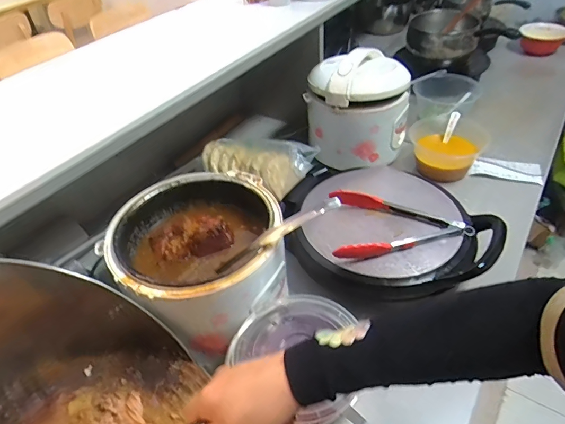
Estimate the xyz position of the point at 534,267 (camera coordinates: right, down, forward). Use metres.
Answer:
(1.131, 0.251, 1.853)

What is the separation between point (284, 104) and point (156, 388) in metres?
0.858

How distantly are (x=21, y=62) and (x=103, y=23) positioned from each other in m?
0.501

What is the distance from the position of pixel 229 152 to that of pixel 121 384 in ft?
1.734

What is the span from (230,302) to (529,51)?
1526 millimetres

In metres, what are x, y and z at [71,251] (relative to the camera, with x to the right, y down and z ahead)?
(-0.407, 0.076, 0.798)

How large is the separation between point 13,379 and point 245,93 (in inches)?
36.09

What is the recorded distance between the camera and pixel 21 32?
7.455 feet

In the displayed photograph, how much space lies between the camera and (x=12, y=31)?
7.414 feet

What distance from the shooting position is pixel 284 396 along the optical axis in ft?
1.077

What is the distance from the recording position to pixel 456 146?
96.0cm

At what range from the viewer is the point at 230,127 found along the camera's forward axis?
3.797ft

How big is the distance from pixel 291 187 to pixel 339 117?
0.183 metres

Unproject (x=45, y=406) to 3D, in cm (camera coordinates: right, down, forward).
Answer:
(-29.7, 24.4, 51.8)

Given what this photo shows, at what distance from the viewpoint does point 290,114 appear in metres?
1.192

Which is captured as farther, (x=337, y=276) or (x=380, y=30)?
(x=380, y=30)

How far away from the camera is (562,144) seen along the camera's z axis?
5.256 ft

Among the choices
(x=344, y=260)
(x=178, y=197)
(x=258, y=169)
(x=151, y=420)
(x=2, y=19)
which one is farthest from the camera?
(x=2, y=19)

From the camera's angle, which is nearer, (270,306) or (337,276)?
(270,306)

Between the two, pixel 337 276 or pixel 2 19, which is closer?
pixel 337 276

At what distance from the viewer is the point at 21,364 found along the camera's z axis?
0.545m

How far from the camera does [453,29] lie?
1.133 metres

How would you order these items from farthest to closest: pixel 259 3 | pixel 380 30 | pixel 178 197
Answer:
pixel 380 30 > pixel 259 3 > pixel 178 197
